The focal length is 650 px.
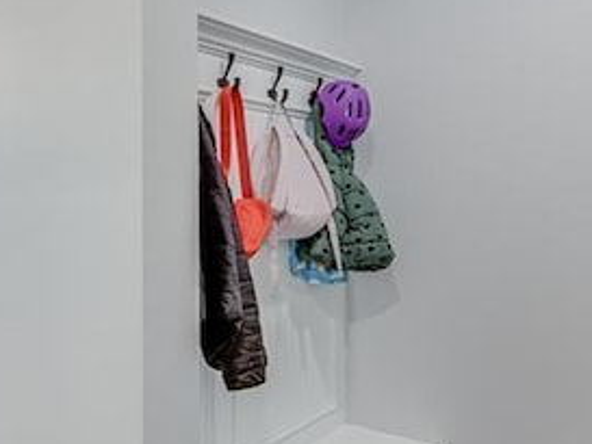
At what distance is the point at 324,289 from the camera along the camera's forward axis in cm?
250

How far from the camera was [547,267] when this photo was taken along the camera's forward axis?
2218mm

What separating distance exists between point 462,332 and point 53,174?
1739mm

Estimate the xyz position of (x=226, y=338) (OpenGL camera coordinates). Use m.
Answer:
(-0.14, -0.23, -1.29)

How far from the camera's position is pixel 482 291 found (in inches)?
92.3

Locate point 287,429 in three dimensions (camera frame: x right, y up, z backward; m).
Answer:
(-0.04, -0.73, -2.30)

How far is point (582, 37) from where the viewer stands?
213cm

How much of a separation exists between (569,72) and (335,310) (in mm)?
1171

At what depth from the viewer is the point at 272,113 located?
2174 millimetres

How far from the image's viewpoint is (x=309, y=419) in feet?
7.95

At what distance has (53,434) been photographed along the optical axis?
1.05 m

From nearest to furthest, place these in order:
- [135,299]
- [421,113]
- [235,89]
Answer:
[135,299] < [235,89] < [421,113]

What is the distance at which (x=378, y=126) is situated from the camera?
255 cm

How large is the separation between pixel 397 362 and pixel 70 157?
181 centimetres

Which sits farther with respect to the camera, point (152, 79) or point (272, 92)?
point (272, 92)

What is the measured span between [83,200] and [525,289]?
170 cm

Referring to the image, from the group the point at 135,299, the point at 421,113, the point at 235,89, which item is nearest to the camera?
the point at 135,299

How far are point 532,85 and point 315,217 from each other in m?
0.85

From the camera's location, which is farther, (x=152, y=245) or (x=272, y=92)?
(x=272, y=92)

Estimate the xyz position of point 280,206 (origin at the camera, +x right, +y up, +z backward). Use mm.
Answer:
(-53, 47, -2016)

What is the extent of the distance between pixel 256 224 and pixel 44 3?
0.93 m

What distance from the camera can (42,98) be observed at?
1.04 metres
